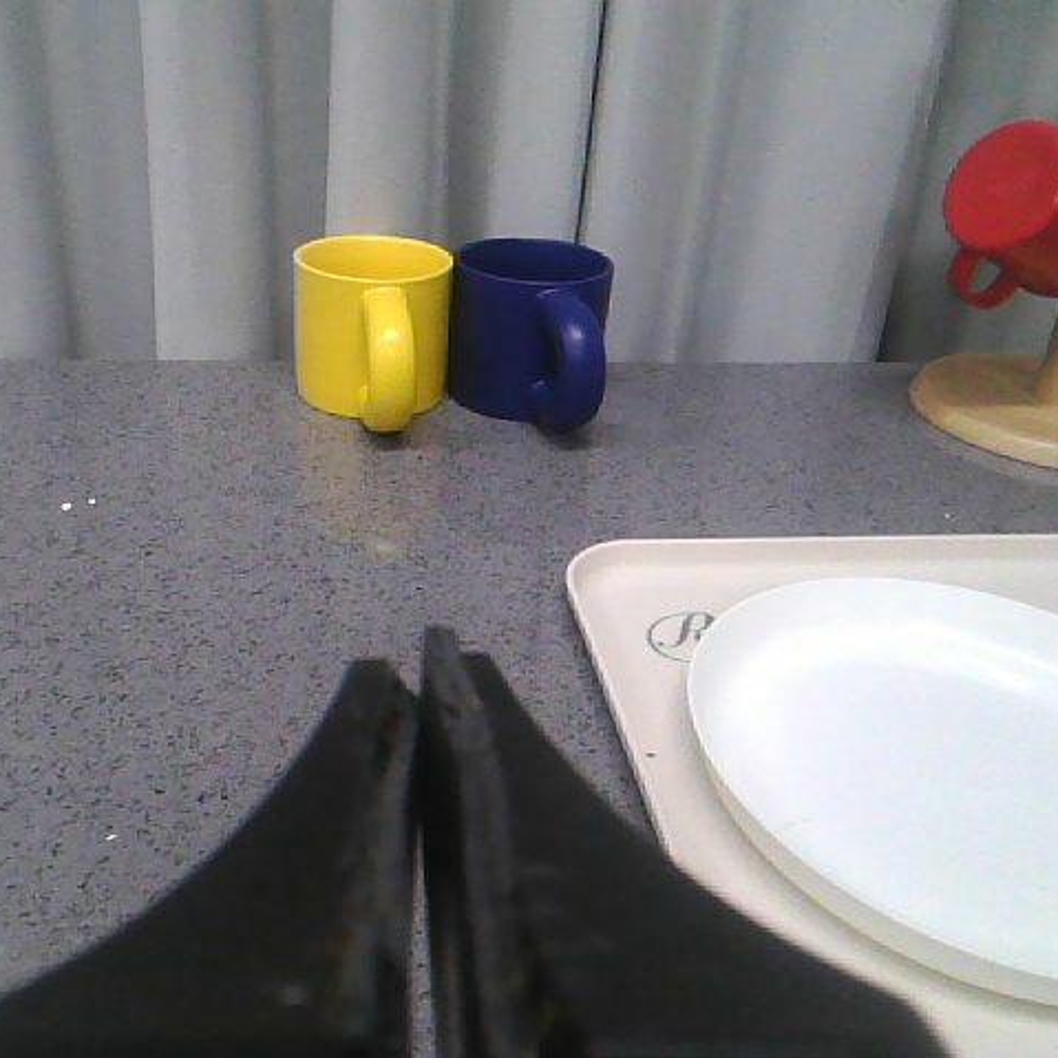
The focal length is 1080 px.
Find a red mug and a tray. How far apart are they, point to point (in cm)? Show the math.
Red mug: pixel (1034, 193), depth ≈ 51.1 cm
Tray: pixel (646, 597), depth ≈ 44.9 cm
Gap across the image ≈ 26.7 cm
Depth gap = 51.1 - 44.9 = 6.2 cm
Distance = √(gap across the image² + depth gap²) = √(26.7² + 6.2²) = 27.4 cm
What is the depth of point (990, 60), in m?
0.633
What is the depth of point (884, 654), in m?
0.415
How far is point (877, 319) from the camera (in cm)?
69.3
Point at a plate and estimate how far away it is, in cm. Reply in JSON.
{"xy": [911, 738], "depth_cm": 37.5}
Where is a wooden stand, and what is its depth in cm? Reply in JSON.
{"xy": [1034, 409], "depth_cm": 61.2}
